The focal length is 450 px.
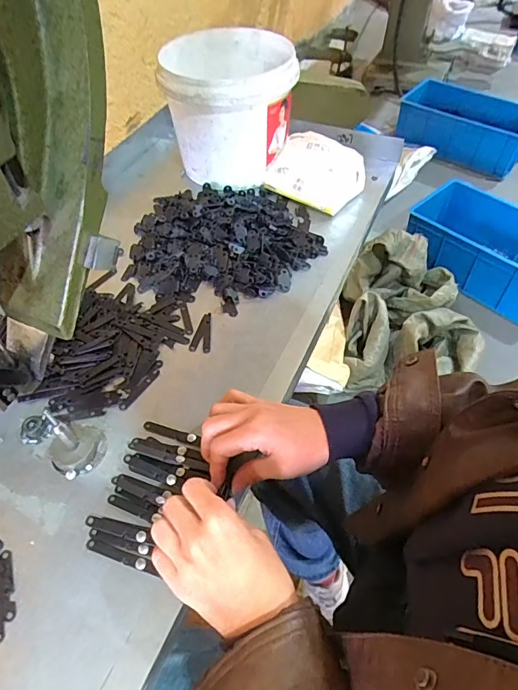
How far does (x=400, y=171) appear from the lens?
2007 mm

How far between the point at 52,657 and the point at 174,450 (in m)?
0.169

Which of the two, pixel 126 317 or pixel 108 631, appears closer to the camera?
pixel 108 631

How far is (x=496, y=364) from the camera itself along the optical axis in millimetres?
1518

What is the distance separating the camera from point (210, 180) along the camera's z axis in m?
0.657

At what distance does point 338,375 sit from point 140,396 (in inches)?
35.80

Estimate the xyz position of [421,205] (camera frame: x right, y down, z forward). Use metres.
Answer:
(0.584, -0.504, 1.607)

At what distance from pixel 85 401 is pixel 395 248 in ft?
4.024

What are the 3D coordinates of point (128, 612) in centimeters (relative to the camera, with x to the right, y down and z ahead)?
(-9.6, 19.8, 32.9)

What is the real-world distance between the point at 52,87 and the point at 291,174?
42.4cm

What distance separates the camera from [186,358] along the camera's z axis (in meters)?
0.474

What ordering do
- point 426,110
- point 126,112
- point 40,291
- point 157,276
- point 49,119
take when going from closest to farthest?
point 49,119 → point 40,291 → point 157,276 → point 126,112 → point 426,110

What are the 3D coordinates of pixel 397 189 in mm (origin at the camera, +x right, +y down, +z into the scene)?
(639, -721, 2064)

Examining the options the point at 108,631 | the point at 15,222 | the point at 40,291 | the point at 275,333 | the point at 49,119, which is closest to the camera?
the point at 15,222

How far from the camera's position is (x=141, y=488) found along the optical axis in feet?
1.261

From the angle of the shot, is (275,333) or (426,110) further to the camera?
(426,110)

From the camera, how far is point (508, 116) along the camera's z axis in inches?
83.31

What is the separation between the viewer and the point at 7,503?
1.251 feet

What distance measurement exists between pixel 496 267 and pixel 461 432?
138.9cm

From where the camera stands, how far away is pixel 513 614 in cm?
19.8

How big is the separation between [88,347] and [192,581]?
273mm

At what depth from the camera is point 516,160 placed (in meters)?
2.079

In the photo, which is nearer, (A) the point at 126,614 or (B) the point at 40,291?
(B) the point at 40,291
